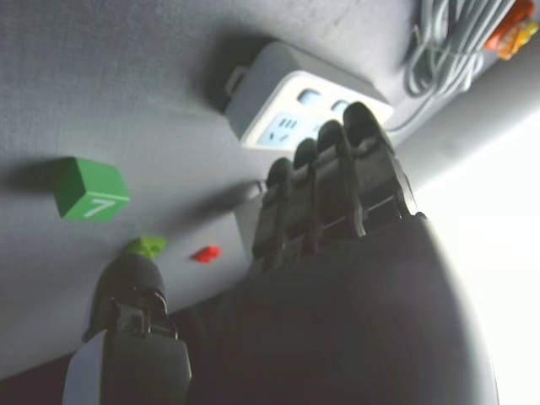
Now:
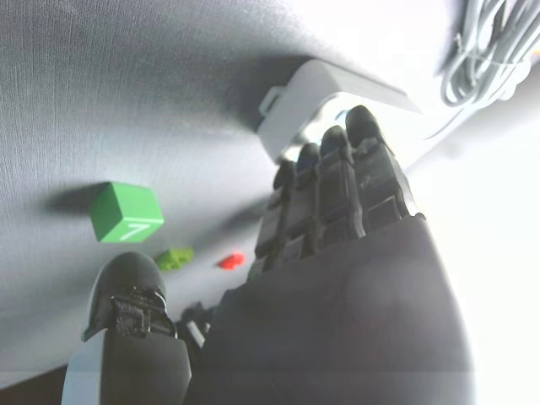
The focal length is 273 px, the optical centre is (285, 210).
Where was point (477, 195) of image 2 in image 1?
[444, 188]
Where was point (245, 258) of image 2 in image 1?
[220, 251]
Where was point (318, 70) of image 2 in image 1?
[282, 53]
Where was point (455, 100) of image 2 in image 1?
[418, 91]
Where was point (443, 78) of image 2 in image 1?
[405, 70]
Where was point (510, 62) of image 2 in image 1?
[464, 52]
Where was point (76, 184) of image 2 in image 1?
[39, 158]
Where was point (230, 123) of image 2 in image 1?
[197, 102]
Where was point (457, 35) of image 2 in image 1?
[415, 26]
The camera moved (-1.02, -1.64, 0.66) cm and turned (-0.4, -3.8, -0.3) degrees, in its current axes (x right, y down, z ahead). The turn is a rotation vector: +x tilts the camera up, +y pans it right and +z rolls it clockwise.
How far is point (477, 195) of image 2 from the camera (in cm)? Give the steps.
Same point in image 1: (444, 188)
Lens distortion: small
Corrected for the turn = (444, 188) rotated by (0.4, 3.8, 0.3) degrees = (469, 186)
Parallax in y = 186 - 195 = -9 px, too small to triangulate
Estimated depth ~ 47.4 cm
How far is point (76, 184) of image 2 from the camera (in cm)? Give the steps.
Same point in image 1: (39, 158)
Lens distortion: small
Corrected for the turn = (39, 158) rotated by (0.4, 3.8, 0.3) degrees = (70, 158)
Parallax in y = 158 - 184 = -26 px
Pixels from centre = 158 - 210 = -52 px
Depth = (focal length * move down - pixels from centre * move ahead) / parallax = (273 * (-1.64) - (-52) * 0.66) / (-26) = (-447.72 - (-34.32)) / (-26) = -413.4 / (-26) = 15.9 cm
